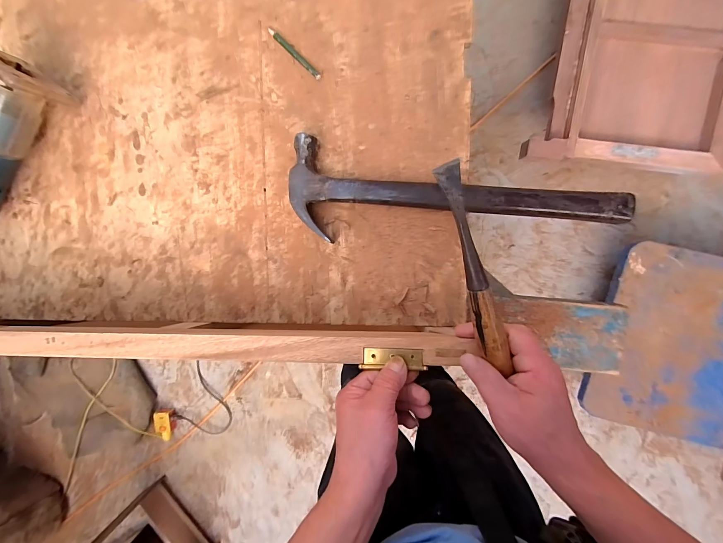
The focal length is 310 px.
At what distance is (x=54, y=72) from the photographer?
437 millimetres

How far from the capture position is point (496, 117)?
107.7 centimetres

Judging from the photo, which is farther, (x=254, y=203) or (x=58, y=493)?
(x=58, y=493)

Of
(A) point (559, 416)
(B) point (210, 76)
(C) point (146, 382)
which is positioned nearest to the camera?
(A) point (559, 416)

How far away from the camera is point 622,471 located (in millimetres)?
1121

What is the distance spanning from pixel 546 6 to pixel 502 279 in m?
0.928

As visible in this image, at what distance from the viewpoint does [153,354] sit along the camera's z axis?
13.52 inches

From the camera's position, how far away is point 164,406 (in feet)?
4.075

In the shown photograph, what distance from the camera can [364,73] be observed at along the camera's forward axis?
1.298ft

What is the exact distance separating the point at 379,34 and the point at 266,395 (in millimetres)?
1212

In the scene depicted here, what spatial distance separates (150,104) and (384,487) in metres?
0.545

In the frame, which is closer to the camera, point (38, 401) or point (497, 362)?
point (497, 362)

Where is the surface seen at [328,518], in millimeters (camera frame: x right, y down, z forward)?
(-28, 207, 258)

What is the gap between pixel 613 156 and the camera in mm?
827

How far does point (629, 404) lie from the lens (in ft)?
3.081

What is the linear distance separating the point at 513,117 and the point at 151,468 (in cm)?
193.6

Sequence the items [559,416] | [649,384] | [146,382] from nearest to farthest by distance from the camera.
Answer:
[559,416]
[649,384]
[146,382]

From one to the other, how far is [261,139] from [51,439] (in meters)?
1.635

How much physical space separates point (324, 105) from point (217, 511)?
157.3 centimetres

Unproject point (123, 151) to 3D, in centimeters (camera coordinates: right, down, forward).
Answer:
(-33.6, -16.9, 43.4)

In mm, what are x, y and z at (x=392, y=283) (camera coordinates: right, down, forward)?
(42, 16, 414)

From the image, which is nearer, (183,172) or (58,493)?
(183,172)

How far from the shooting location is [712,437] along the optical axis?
0.925 meters
